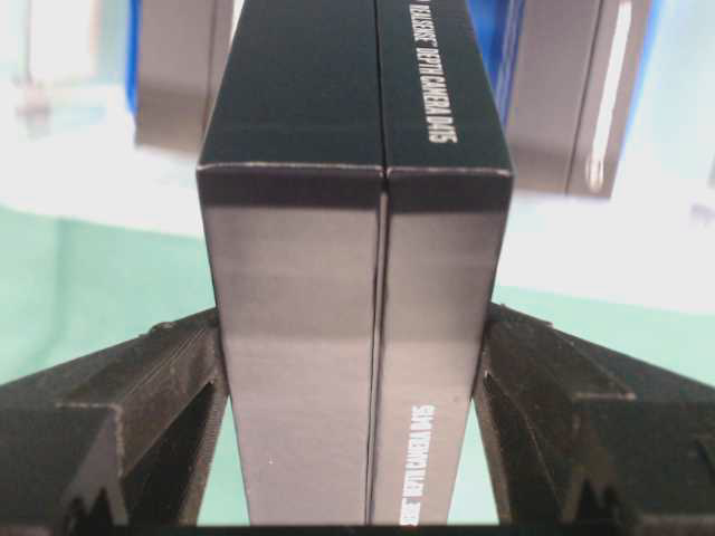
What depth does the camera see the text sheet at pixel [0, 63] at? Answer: I don't see the text sheet anywhere in the frame.
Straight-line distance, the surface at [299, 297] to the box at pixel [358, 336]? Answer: 0.015 m.
